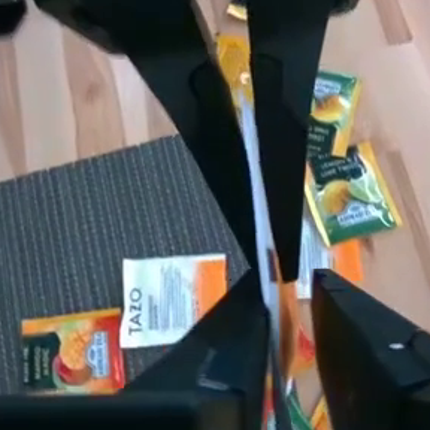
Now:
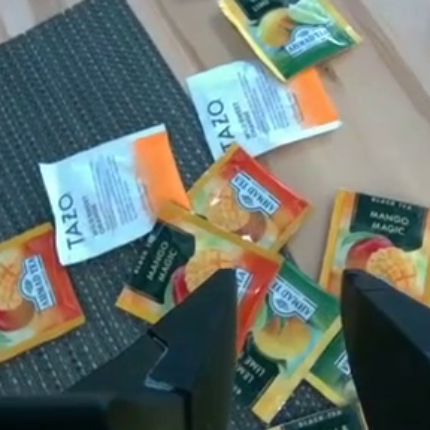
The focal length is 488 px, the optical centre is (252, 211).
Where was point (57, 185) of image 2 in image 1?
[132, 279]
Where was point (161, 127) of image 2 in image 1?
[223, 255]
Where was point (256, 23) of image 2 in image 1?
[320, 187]
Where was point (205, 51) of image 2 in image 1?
hidden
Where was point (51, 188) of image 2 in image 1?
[127, 280]
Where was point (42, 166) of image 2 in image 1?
[125, 260]
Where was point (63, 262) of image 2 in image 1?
[122, 344]
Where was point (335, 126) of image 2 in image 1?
hidden
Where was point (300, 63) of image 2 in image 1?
[346, 234]
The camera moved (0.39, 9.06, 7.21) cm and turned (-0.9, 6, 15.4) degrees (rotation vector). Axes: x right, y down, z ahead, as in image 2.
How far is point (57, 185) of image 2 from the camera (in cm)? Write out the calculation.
Same point in image 1: (132, 279)
Lens distortion: small
Without the rotation = (132, 279) rotated by (0.9, -6, -15.4) degrees = (99, 310)
Parallax in y = 310 − 185 = 125 px
Pixels from centre = 310 − 211 = 99 px
Depth = (focal length × move down − pixels from centre × move ahead) / parallax = (488 × 9.06 − 99 × 7.21) / 125 = (4421.28 − 713.79) / 125 = 3707.49 / 125 = 29.7 cm
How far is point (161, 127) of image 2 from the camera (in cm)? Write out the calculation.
Same point in image 1: (223, 255)
Lens distortion: small
Without the rotation = (223, 255) rotated by (0.9, -6, -15.4) degrees = (184, 261)
Parallax in y = 261 − 127 = 134 px
Pixels from centre = 261 − 211 = 50 px
Depth = (focal length × move down − pixels from centre × move ahead) / parallax = (488 × 9.06 − 50 × 7.21) / 134 = (4421.28 − 360.5) / 134 = 4060.78 / 134 = 30.3 cm
